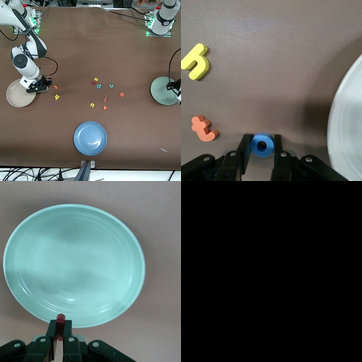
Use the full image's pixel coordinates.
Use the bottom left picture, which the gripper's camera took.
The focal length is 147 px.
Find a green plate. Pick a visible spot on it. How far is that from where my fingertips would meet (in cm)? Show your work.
Where the fingertips would meet: at (60, 328), depth ≈ 16.4 cm
Green plate: at (74, 264), depth ≈ 22.2 cm
Ahead = object depth - fingertip depth = 22.2 - 16.4 = 5.8 cm
Right of the fingertips ≈ 1.7 cm
Down from the fingertips ≈ -7.5 cm
Distance = √(ahead² + right² + down²) = √(5.8² + 1.7² + (-7.5)²) = 9.6 cm
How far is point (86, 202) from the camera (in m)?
0.18
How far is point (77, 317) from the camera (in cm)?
25.9
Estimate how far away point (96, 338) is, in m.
0.31
